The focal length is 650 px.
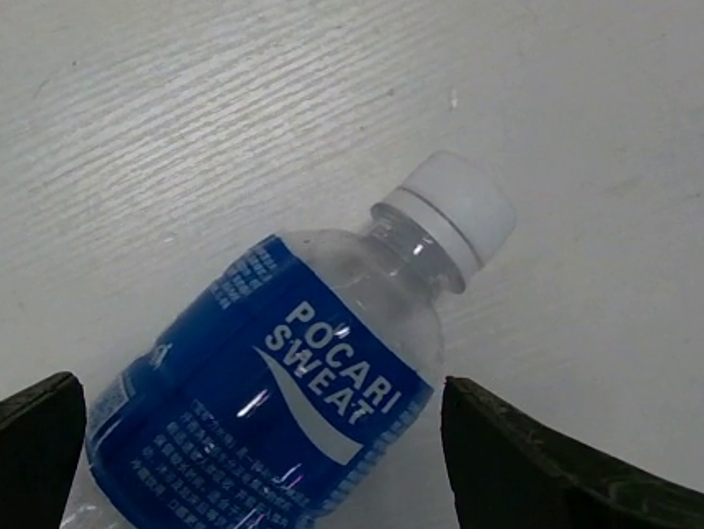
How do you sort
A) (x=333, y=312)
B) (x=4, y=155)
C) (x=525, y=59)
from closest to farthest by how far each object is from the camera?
(x=333, y=312) → (x=4, y=155) → (x=525, y=59)

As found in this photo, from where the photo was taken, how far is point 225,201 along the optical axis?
0.641 ft

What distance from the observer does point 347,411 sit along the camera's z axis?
0.451 ft

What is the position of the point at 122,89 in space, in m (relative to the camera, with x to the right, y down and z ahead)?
(-0.068, -0.052, 0.190)

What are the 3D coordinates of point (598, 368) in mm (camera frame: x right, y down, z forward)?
(79, 34, 216)

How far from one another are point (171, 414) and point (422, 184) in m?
0.104

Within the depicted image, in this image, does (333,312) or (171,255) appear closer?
(333,312)

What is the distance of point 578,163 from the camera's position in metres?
0.212

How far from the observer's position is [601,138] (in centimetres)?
21.3

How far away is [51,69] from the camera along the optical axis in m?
0.186

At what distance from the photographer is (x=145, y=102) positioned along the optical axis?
7.52 inches

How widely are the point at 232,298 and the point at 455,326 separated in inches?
3.42

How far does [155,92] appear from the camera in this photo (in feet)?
0.628

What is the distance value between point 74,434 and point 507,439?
92 millimetres

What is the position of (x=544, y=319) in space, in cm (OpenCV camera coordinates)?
(6.1, 1.8, 21.2)

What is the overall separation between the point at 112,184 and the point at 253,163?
0.141 feet

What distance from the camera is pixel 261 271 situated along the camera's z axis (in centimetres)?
14.7

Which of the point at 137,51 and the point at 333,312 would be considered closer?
the point at 333,312

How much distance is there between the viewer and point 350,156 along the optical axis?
0.201 m

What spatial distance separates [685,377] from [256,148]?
0.157 meters

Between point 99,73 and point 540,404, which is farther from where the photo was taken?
point 540,404

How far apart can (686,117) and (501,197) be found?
0.066 metres

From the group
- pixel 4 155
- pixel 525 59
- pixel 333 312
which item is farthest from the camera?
pixel 525 59
